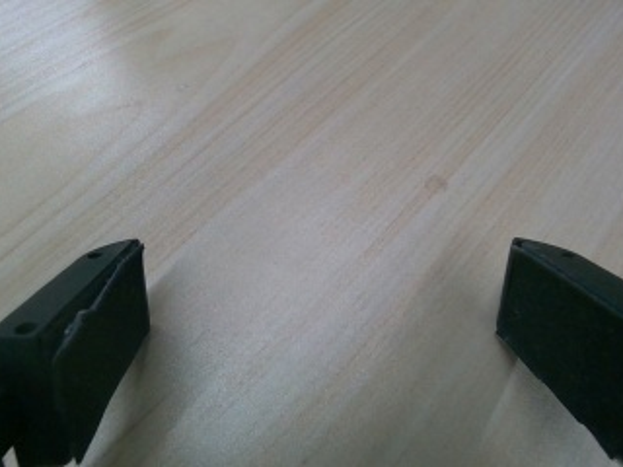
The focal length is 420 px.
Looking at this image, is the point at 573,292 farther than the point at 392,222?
No

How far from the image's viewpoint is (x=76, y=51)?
143 millimetres

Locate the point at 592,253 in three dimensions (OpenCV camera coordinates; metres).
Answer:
(0.074, 0.005, 0.116)

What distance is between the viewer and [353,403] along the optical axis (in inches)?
3.72

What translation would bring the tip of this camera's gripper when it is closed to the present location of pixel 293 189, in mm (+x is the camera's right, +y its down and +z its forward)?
(-7, -20, 6)

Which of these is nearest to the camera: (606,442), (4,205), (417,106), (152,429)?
(606,442)

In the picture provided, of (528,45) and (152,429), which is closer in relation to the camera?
(152,429)

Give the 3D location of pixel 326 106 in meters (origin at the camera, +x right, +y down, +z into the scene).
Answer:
(0.004, -0.041, 0.136)

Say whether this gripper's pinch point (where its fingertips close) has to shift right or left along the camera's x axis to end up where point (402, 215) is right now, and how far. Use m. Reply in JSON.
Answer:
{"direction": "right", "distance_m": 0.023}

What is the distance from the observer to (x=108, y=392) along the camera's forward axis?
71 millimetres

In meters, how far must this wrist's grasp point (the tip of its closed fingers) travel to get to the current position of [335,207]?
0.016

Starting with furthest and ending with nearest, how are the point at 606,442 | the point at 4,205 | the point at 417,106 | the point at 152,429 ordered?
the point at 417,106, the point at 4,205, the point at 152,429, the point at 606,442

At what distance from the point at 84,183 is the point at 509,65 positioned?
144 millimetres

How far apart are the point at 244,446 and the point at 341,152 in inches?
3.27

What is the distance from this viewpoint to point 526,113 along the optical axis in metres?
0.139

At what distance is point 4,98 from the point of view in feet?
0.429

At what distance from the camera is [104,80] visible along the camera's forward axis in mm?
137

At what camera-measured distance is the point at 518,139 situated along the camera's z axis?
134mm

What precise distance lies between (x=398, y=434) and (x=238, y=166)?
8.1 cm

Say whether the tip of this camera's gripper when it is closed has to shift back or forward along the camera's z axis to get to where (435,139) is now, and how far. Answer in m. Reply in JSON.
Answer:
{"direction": "forward", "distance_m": 0.018}

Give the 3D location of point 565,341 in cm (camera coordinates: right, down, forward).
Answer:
(4.2, 1.8, 7.3)

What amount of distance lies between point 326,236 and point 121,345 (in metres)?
0.058

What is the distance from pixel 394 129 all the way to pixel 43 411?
0.115 metres

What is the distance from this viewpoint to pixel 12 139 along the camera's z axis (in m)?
0.123

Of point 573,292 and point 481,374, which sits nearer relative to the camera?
point 573,292

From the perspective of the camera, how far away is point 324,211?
4.63 inches

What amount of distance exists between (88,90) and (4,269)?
0.065 m
